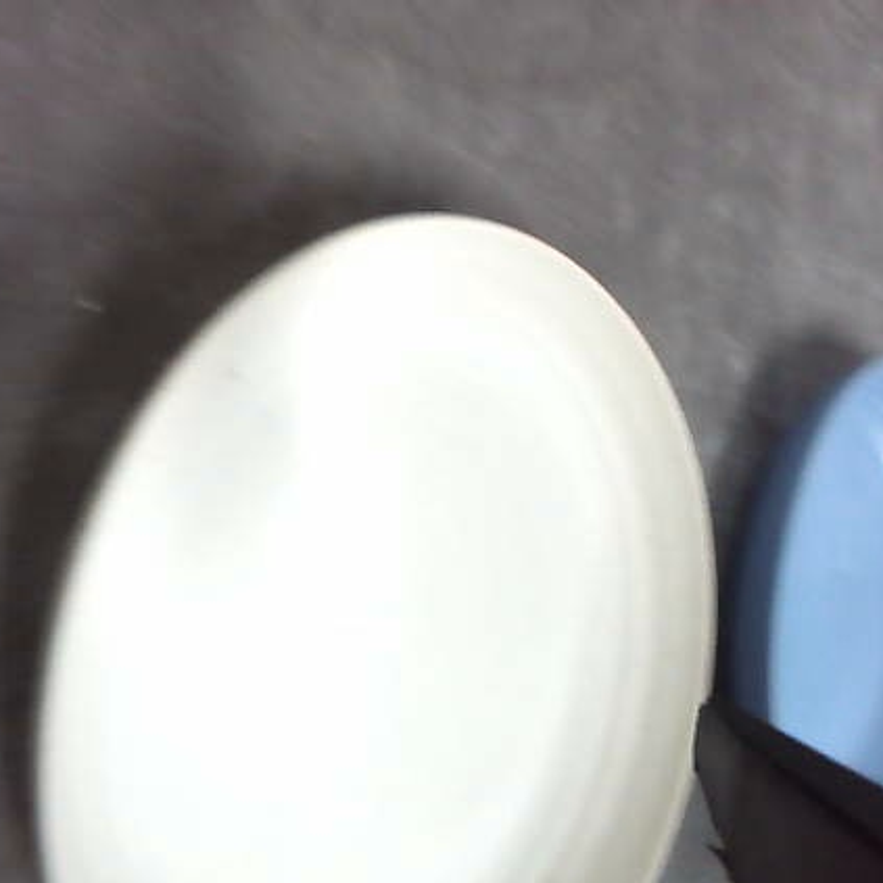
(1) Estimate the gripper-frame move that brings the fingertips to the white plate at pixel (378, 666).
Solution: Move 0.6 cm to the right, 4.7 cm down and 9.6 cm forward.
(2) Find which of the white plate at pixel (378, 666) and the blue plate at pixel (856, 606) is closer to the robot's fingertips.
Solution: It's the white plate that's closer.
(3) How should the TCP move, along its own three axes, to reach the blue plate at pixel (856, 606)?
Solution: The fingertips will meet the blue plate at pixel (856, 606) after a gripper-frame move of 21.0 cm to the right, 10.9 cm down and 25.2 cm forward.
